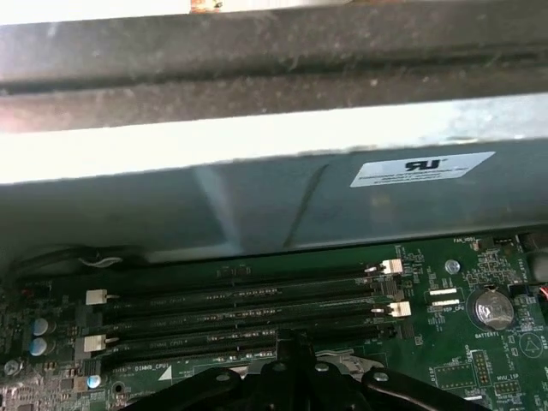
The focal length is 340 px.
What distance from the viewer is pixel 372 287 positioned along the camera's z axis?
0.17 m

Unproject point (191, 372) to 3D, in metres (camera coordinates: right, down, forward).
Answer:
(-0.041, 0.081, 0.166)

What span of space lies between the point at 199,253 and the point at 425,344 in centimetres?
12.6

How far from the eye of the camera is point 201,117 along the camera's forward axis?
0.04 metres

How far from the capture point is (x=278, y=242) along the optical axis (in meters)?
0.15

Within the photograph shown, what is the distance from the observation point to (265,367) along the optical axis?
4.20 inches

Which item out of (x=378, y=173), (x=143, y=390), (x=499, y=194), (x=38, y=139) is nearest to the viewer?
(x=38, y=139)

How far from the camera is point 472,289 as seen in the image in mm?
181

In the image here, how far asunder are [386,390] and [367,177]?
0.06 m

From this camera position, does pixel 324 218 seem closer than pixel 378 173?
No

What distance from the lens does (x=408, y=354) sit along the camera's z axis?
6.74 inches

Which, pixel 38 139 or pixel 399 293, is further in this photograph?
pixel 399 293

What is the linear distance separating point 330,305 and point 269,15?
0.16 m

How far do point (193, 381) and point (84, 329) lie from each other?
3.77 inches

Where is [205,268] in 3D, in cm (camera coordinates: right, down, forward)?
(-3.6, 3.1, 17.8)

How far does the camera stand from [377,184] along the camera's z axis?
8.9 cm

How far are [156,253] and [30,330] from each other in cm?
7.2

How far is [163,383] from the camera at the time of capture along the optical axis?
0.16 metres

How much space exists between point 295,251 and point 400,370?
3.12 inches

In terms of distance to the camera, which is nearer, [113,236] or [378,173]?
[378,173]

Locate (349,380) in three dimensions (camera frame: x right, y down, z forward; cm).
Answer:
(2.3, 5.1, 10.1)

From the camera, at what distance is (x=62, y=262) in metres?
0.16

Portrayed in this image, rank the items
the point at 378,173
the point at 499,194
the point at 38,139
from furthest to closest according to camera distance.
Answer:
the point at 499,194 → the point at 378,173 → the point at 38,139
